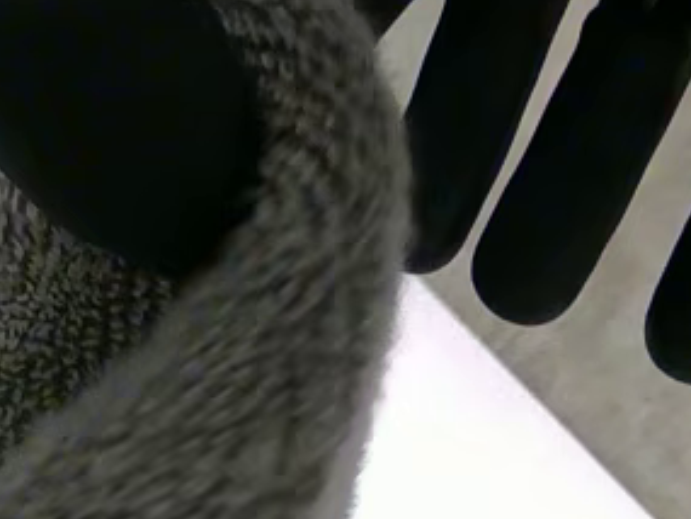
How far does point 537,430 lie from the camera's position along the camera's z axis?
0.615 m

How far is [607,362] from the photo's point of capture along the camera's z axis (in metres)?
0.651

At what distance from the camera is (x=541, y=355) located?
68.1 cm

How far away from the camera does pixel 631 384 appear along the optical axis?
63.9 cm

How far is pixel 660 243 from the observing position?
2.079ft

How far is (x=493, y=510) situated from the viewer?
48.7cm

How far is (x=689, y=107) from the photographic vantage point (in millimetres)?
627
